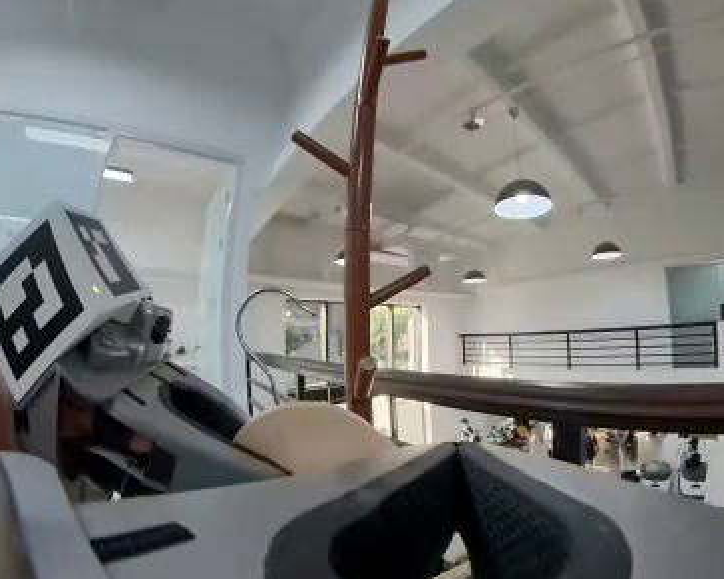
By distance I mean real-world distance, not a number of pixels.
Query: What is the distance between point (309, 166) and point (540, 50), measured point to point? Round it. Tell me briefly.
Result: Looks like 8 ft.
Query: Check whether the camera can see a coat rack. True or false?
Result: true
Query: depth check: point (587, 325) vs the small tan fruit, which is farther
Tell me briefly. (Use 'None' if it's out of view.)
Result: None
